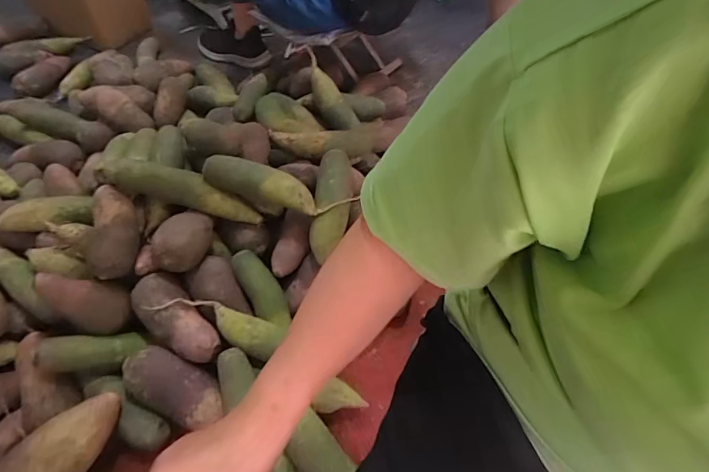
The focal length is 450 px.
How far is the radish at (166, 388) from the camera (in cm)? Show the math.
Opposite edges: (125, 360), (222, 415)
True size ≈ 16.4 cm
Size in pixels = √((222 − 125)² + (415 − 360)²) = 112 px
Depth = focal length × true size / size in pixels = 450 × 16.4 / 112 = 65.9 cm
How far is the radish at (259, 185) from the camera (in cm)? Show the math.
Opposite edges: (202, 168), (313, 199)
True size ≈ 18.5 cm
Size in pixels = √((313 − 202)² + (199 − 168)²) = 115 px
Depth = focal length × true size / size in pixels = 450 × 18.5 / 115 = 72.4 cm
